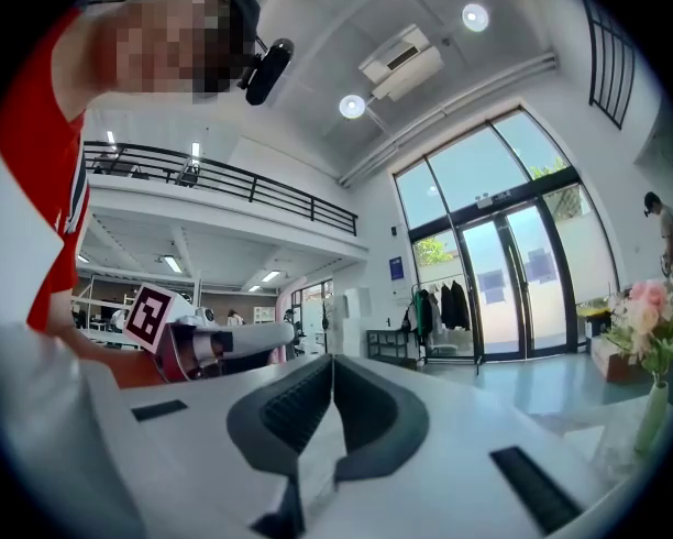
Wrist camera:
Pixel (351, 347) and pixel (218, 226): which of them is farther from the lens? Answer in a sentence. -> When pixel (351, 347) and pixel (218, 226) are compared by camera distance, the farther is pixel (351, 347).
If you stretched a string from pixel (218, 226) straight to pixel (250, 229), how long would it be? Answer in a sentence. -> From pixel (218, 226) to pixel (250, 229) it is 0.48 metres.
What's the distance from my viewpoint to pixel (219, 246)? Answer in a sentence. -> From where the picture was taken, pixel (219, 246) is about 3.05 metres away.
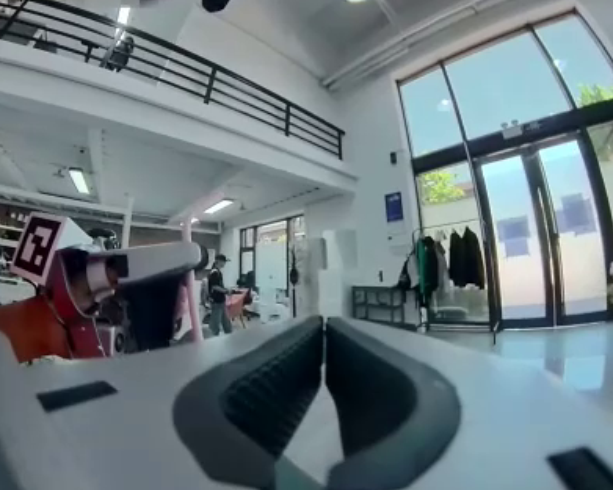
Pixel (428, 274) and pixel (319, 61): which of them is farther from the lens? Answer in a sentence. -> When pixel (428, 274) and pixel (319, 61) are compared by camera distance, the farther is pixel (319, 61).
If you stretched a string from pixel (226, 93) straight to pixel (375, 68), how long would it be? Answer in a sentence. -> From pixel (226, 93) to pixel (375, 68) it is 2.74 metres.
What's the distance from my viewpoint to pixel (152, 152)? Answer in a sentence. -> From where the picture was taken, pixel (152, 152) is about 2.81 metres away.
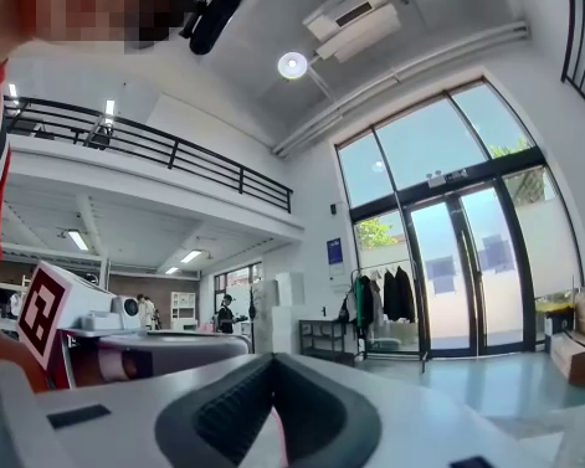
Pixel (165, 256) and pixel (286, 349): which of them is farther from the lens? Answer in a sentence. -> When pixel (165, 256) and pixel (286, 349) are compared by camera distance, the farther is pixel (165, 256).
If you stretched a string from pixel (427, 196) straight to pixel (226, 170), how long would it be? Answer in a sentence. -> From pixel (427, 196) to pixel (226, 170) it is 3.49 metres.
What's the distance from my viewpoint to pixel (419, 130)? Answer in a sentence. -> From where the picture was taken, pixel (419, 130) is about 3.04 metres away.
